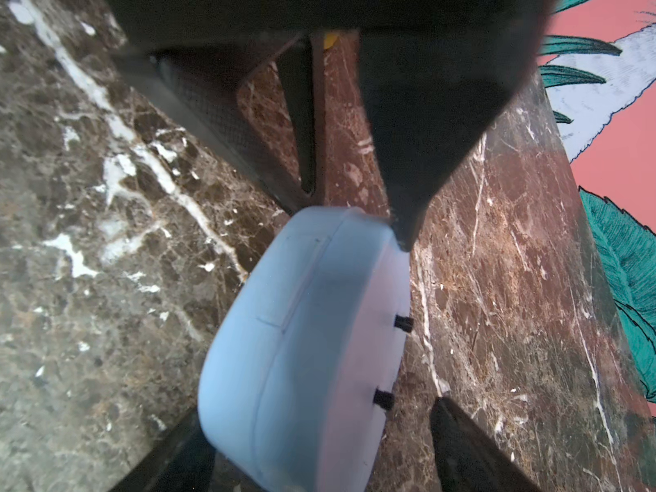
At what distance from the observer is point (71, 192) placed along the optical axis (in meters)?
0.109

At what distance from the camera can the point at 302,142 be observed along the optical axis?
0.113 meters

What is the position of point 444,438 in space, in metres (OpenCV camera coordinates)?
(0.036, 0.056, 0.085)

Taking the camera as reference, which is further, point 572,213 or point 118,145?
point 572,213

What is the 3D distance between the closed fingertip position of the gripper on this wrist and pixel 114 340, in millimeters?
89

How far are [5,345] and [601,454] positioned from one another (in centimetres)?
51.8

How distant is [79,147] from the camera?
0.371ft

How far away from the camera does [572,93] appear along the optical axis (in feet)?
1.293

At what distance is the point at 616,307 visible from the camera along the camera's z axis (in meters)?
0.437

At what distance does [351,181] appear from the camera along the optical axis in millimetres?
186

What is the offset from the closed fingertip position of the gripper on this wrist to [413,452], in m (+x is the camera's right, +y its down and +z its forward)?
(0.057, 0.073, 0.084)

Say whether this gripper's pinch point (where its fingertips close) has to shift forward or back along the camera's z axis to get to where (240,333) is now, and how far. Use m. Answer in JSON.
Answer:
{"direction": "back", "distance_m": 0.022}

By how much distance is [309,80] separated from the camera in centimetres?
10.0

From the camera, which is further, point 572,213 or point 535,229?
point 572,213

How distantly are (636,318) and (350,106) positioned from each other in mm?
544

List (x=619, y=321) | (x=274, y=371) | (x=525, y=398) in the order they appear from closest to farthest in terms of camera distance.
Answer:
(x=274, y=371), (x=525, y=398), (x=619, y=321)

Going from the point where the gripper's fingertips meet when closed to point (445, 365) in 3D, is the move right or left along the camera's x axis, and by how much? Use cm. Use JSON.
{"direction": "right", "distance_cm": 8.8}

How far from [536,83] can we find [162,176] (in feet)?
1.503

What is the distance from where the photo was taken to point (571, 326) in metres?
0.323

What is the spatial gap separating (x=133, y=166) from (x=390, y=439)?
0.653 feet

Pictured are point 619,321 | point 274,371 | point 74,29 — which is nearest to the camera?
point 274,371

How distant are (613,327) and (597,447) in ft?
0.531

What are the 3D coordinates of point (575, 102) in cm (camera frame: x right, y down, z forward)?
(34.5, -18.7, 39.5)

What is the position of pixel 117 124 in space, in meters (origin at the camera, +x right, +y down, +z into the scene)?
(-0.093, -0.050, 0.121)

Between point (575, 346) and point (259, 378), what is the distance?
0.402m

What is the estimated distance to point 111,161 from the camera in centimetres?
11.8

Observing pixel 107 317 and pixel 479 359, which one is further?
pixel 479 359
